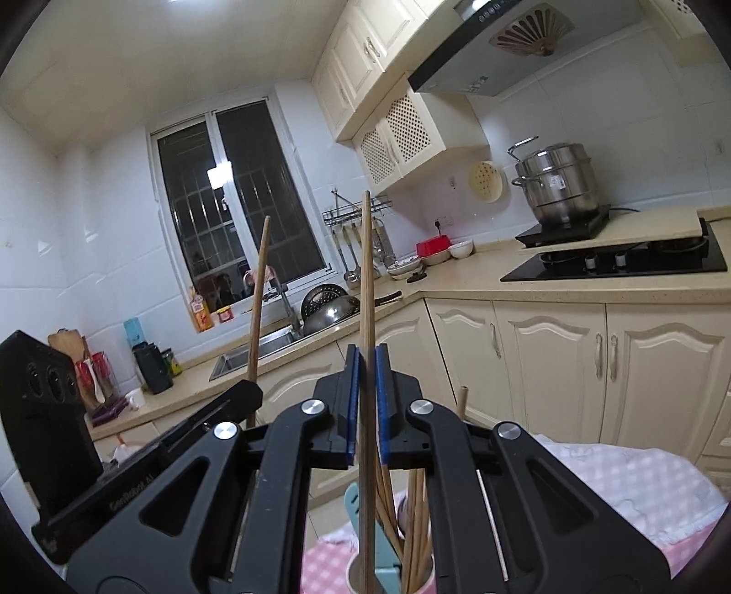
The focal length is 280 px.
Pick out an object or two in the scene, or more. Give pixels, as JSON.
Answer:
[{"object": "cup", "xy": [352, 575]}]

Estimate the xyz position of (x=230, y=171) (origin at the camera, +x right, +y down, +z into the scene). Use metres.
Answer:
(-0.857, -0.685, 1.519)

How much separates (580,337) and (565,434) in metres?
0.415

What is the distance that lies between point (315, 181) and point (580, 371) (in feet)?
5.391

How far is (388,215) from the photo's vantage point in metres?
1.814

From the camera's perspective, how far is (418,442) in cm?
7.1

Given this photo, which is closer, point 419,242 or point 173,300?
point 173,300

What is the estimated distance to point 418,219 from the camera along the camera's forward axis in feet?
6.225

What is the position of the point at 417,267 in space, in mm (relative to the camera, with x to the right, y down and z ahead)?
(291, -82, 1638)

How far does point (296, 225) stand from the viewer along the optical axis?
168.5 cm

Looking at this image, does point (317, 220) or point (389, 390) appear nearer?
point (389, 390)

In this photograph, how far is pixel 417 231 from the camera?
1.899 meters

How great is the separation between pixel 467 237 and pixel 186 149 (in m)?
1.882

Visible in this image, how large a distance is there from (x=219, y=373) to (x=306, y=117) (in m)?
1.604

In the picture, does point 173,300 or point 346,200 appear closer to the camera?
point 173,300

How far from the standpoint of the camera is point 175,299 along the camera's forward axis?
1297 mm

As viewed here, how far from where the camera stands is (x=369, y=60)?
103.8cm

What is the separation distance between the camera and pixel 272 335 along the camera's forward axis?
1.403m
